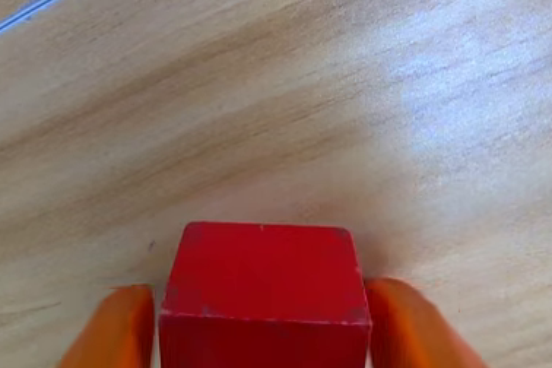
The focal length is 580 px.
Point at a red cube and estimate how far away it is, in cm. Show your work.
Position in the image: (263, 338)
Opposite edges: (159, 337), (370, 337)
Size in pixels = 370 - 159 = 211 px
Physical size ≈ 4.1 cm
Distance = focal length × physical size / size in pixels = 580 × 4.1 / 211 = 11.3 cm
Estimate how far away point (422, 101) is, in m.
0.123
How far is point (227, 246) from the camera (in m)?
0.134
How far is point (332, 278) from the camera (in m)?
0.122
